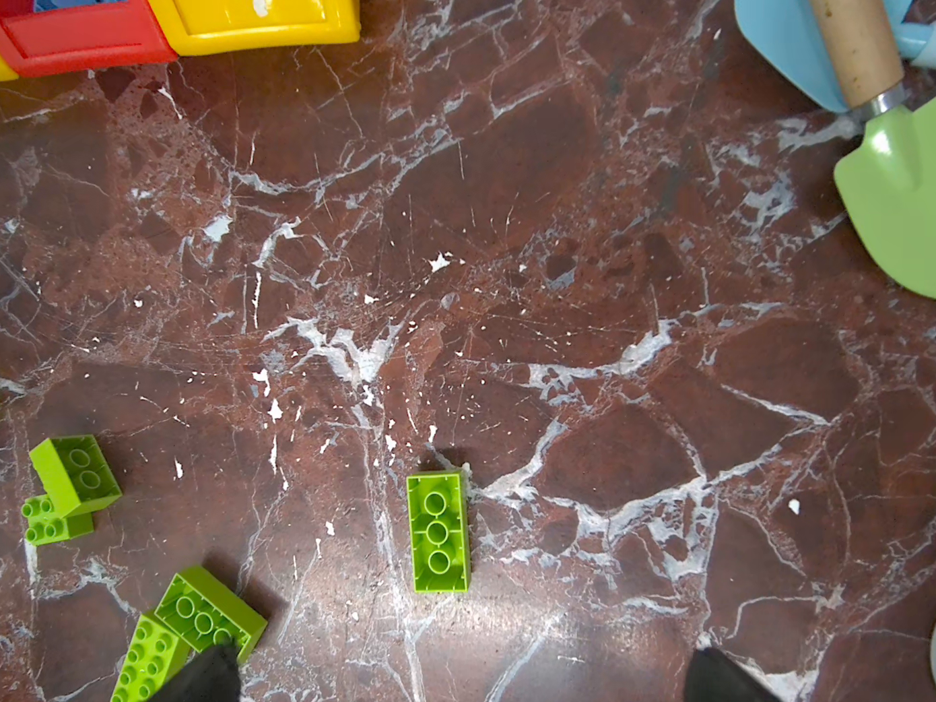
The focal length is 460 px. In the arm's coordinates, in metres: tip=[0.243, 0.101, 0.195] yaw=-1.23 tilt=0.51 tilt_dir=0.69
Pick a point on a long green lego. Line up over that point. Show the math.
Long green lego: pixel (438, 509)
Where the gripper would land: (509, 497)
Gap right in the picture ~ -0.040 m
Gap up in the picture ~ -0.004 m
Picture right, in the arm's axes = (cos(yaw), sin(yaw)) = (cos(-1.23), sin(-1.23)) = (0.334, -0.942)
Picture up, in the arm's axes = (-sin(yaw), cos(yaw)) = (0.942, 0.334)
Move = gap right * picture right + gap up * picture up = -0.040 * (0.334, -0.942) + (-0.004) * (0.942, 0.334) = (-0.017, 0.036) m
Target = tip + move = (0.243, 0.101) + (-0.017, 0.036) = (0.226, 0.137) m
Distance to move = sqrt((-0.017)**2 + 0.036**2) = 0.040 m
Lined up before the move (within 0.02 m)? 0.040 >= 0.02, so no
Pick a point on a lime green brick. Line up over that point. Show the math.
Lime green brick: pixel (70, 464)
Where the gripper would land: (509, 497)
Gap right in the picture ~ -0.294 m
Gap up in the picture ~ 0.018 m
Picture right, in the arm's axes = (cos(yaw), sin(yaw)) = (cos(-1.23), sin(-1.23)) = (0.334, -0.942)
Picture up, in the arm's axes = (-sin(yaw), cos(yaw)) = (0.942, 0.334)
Move = gap right * picture right + gap up * picture up = -0.294 * (0.334, -0.942) + 0.018 * (0.942, 0.334) = (-0.081, 0.283) m
Target = tip + move = (0.243, 0.101) + (-0.081, 0.283) = (0.162, 0.384) m
Distance to move = sqrt((-0.081)**2 + 0.283**2) = 0.294 m
Lined up before the move (within 0.02 m)? 0.294 >= 0.02, so no
